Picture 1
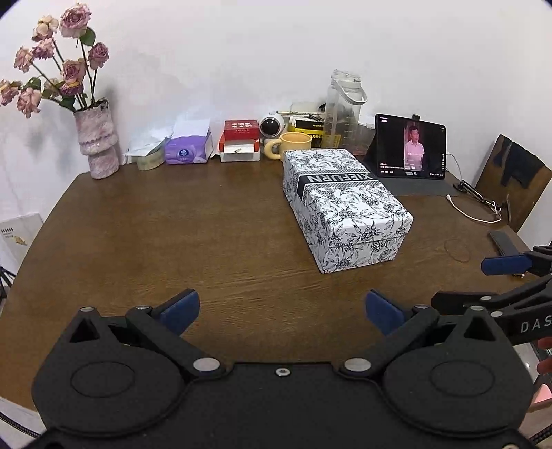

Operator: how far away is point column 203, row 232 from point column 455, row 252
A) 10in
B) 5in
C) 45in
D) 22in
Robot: D
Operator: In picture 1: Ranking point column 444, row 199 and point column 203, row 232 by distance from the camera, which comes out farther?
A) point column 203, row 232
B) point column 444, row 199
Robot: B
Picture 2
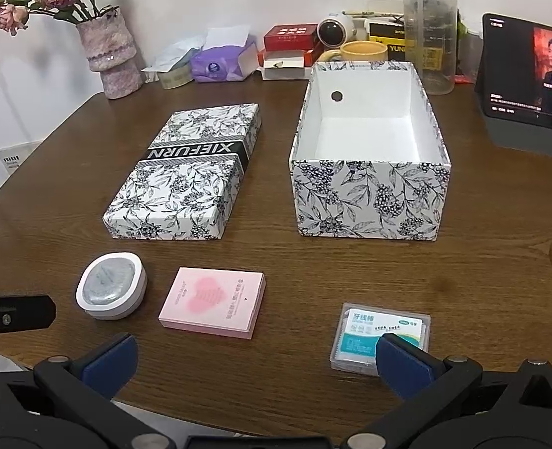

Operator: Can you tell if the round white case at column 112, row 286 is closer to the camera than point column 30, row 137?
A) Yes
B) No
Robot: A
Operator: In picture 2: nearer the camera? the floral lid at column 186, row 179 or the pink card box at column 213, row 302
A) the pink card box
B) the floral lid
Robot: A
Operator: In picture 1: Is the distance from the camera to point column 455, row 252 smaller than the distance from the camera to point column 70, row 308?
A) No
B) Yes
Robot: A
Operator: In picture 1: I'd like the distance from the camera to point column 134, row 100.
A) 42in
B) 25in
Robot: B
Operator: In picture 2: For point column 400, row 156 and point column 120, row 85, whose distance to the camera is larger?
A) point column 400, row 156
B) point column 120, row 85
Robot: B
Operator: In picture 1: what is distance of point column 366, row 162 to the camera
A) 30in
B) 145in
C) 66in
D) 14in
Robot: A
